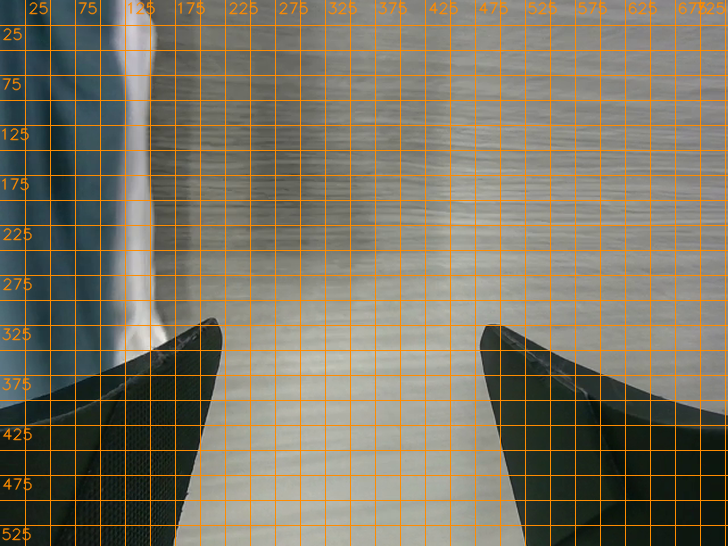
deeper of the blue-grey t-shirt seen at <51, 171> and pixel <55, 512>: The blue-grey t-shirt seen at <51, 171>.
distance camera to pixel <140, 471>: 0.091 m.
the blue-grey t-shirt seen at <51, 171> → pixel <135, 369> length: 0.114 m.
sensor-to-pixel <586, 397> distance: 0.083 m.
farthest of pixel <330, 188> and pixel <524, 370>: Pixel <330, 188>.
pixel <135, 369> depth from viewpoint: 0.099 m.
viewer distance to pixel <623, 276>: 0.236 m.
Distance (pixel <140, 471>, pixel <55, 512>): 0.025 m.
